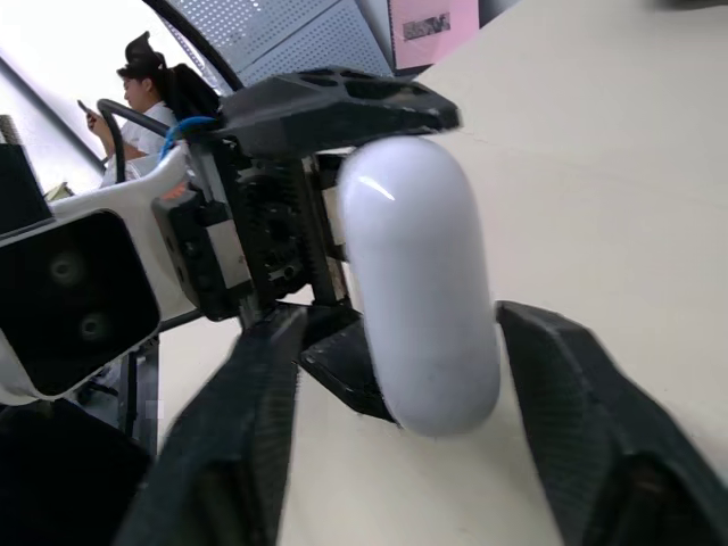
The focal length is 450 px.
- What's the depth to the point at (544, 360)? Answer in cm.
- 7.5 centimetres.
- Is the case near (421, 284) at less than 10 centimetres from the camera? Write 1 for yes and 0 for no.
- 1
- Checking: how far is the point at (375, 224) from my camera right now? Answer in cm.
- 7.0 centimetres.
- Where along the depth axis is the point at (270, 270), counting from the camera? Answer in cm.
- 14.5 centimetres.
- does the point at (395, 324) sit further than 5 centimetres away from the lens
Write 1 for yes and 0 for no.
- 1
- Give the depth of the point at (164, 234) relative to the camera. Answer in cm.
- 14.2 centimetres.
